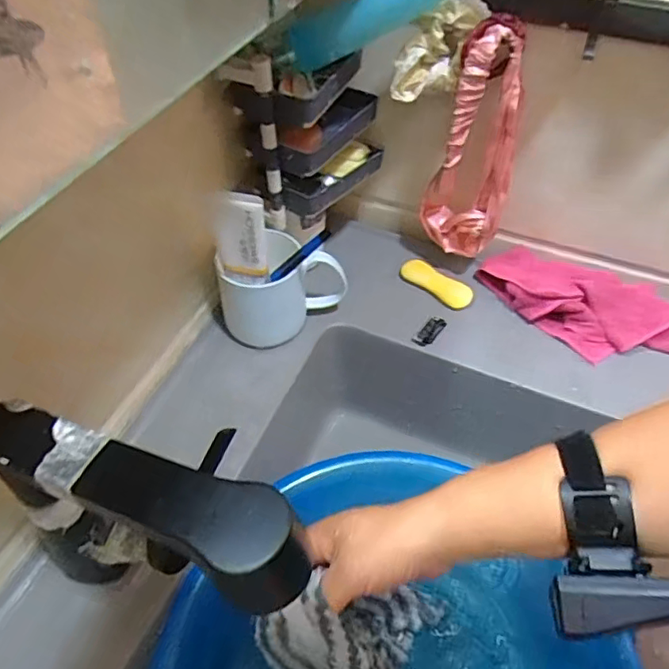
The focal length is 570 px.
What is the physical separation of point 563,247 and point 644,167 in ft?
0.40

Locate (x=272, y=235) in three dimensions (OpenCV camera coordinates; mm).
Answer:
(-61, -96, 551)

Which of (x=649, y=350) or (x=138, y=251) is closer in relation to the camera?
(x=138, y=251)

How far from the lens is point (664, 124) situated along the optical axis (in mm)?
507

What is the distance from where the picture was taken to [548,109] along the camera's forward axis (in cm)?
53.9

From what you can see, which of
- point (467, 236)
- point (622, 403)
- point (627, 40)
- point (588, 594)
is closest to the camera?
point (588, 594)

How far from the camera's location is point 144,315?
0.53 meters

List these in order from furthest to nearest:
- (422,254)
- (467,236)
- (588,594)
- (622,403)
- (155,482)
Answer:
(422,254) → (467,236) → (622,403) → (588,594) → (155,482)

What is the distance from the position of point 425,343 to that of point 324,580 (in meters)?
0.30

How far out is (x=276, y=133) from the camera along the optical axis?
1.616 ft

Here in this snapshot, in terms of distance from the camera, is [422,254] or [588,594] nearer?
[588,594]

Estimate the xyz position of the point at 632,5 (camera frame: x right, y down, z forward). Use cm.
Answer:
(22.9, -25.3, 43.5)

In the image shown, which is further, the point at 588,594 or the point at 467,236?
the point at 467,236

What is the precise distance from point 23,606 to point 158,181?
350 millimetres

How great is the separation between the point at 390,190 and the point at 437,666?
0.50m

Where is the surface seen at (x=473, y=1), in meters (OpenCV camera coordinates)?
(0.119, -0.284, 0.484)

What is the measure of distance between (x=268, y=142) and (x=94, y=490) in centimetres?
34.1

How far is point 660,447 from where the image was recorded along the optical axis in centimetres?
31.0

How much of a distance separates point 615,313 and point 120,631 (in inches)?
21.25

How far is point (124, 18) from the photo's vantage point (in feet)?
2.10

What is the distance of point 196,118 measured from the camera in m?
0.48

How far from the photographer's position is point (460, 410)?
0.61 metres

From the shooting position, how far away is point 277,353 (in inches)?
22.45
